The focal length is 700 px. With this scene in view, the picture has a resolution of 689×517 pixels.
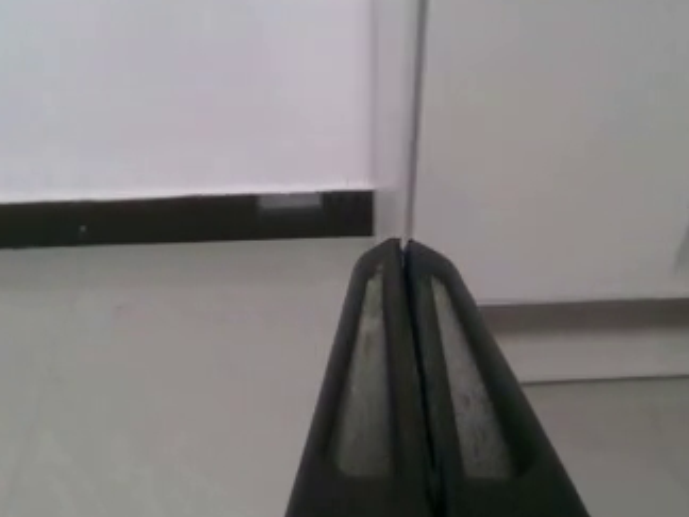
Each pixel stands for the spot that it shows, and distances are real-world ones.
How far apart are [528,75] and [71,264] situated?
1.905ft

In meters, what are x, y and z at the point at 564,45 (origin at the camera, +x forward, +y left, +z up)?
(0.447, -0.138, 0.134)

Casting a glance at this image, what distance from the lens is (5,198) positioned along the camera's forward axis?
0.791 metres

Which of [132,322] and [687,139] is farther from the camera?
[132,322]

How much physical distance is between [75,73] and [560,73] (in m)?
0.484

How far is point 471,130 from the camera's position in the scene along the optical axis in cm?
48.5

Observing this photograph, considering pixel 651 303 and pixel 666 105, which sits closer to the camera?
pixel 666 105

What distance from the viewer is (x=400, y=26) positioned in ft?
1.509

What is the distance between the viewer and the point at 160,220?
0.818 m

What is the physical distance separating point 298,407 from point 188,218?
0.278 m

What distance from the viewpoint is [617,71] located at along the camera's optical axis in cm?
46.1

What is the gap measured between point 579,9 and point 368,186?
405mm

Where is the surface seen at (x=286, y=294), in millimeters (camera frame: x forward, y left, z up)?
(784, 68, -42)

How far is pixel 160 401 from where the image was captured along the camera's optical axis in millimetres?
679

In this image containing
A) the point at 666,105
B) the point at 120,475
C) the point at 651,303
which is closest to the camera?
the point at 666,105

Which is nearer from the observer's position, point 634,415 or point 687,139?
point 687,139

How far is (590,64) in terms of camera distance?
17.98 inches

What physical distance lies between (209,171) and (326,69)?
0.178 metres

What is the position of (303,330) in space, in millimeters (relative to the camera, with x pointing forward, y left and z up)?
(748, 47, -79)

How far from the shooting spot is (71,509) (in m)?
0.596

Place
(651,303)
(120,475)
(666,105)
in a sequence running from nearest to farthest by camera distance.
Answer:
(666,105), (120,475), (651,303)

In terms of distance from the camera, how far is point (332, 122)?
2.488ft

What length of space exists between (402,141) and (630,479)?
1.268 ft
